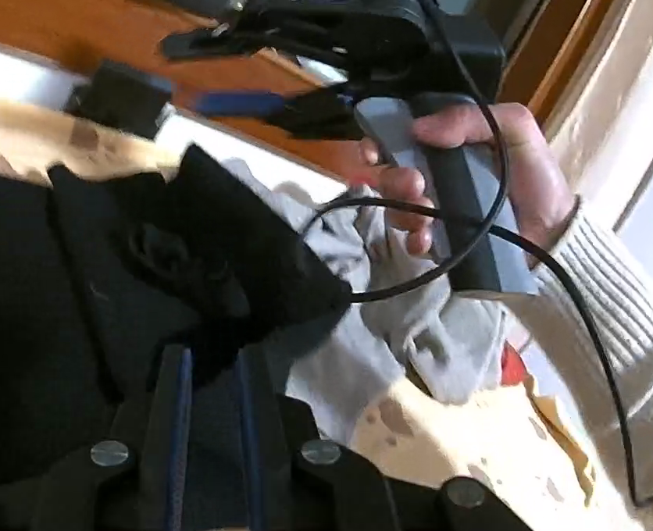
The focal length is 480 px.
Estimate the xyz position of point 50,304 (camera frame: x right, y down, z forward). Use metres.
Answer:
(-0.130, 0.021, 0.201)

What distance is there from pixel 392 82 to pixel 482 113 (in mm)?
43

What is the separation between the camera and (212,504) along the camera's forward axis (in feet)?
0.617

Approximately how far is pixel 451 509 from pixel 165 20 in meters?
0.495

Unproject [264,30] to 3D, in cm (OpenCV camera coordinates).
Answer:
(-2.4, -10.7, 20.0)

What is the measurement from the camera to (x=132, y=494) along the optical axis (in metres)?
0.069

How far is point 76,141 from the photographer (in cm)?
40.6

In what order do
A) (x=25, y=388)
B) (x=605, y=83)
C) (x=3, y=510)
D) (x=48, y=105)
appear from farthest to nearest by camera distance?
(x=605, y=83) → (x=48, y=105) → (x=25, y=388) → (x=3, y=510)

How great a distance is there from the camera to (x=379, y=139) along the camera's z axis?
203 mm

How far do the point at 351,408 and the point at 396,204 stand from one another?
7.82 inches

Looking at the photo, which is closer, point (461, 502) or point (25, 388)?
point (461, 502)

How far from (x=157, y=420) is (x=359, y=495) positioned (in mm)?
43

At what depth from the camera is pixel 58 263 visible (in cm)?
22.5

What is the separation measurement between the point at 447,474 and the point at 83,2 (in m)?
0.542

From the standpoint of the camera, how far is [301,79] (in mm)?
574

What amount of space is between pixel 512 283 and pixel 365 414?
20.8 cm

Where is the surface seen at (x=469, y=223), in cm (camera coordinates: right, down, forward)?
(5.9, -1.6, 19.0)

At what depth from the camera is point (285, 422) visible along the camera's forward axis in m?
0.093

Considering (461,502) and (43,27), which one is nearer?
(461,502)

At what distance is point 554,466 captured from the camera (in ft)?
1.745

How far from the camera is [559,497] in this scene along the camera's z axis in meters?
0.476

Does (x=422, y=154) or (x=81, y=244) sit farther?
(x=81, y=244)

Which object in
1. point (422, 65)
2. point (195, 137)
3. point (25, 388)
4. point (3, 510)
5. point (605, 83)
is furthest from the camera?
point (605, 83)
